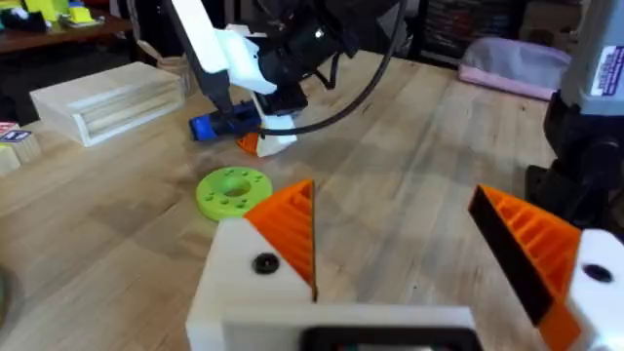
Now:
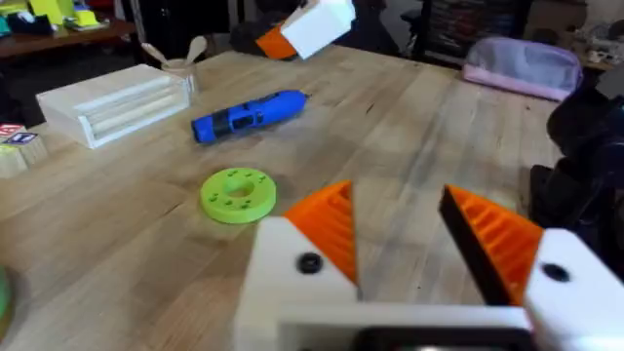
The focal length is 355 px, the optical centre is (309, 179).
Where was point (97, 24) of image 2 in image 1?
[92, 21]
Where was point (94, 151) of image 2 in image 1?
[88, 150]
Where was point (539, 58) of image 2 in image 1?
[535, 58]
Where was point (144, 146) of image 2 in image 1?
[140, 145]
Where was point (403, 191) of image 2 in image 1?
[399, 191]
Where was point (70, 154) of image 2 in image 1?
[64, 153]
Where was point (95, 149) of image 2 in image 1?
[89, 148]
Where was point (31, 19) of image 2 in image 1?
[25, 15]
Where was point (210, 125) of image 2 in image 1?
[208, 123]
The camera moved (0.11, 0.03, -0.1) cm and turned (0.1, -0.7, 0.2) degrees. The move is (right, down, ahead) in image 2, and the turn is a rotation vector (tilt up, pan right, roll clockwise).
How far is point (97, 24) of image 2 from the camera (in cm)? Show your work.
In image 1: (92, 21)
Lens distortion: small
With the camera's turn undone = (92, 21) rotated by (-0.1, 0.7, -0.2) degrees = (98, 24)
Shift in x = 98 − 97 = 1 px, too small to triangulate
Depth ≈ 140.7 cm
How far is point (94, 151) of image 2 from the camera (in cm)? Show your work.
In image 1: (88, 150)
Lens distortion: small
With the camera's turn undone = (88, 150) rotated by (-0.1, 0.7, -0.2) degrees = (94, 152)
Shift in y = 152 − 151 = 1 px, too small to triangulate
Depth ≈ 51.7 cm
